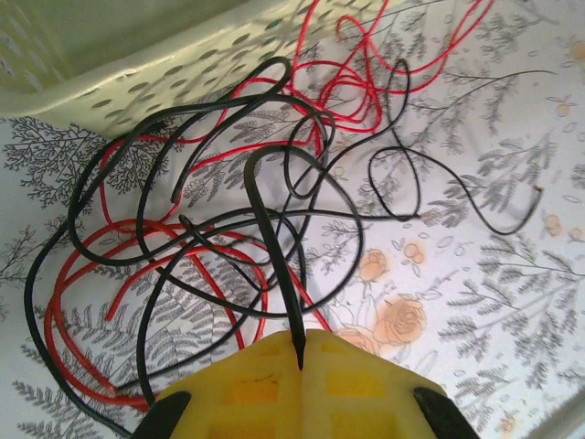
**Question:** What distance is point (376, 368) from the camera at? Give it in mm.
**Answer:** Roughly 71 millimetres from the viewpoint.

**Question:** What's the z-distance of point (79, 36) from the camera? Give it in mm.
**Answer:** 177 millimetres or so.

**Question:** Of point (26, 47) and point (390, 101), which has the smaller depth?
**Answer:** Should be point (26, 47).

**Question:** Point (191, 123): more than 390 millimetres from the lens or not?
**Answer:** nope

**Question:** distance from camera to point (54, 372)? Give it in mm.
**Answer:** Somewhere near 171 millimetres.

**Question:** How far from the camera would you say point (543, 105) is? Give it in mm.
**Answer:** That's 228 millimetres.

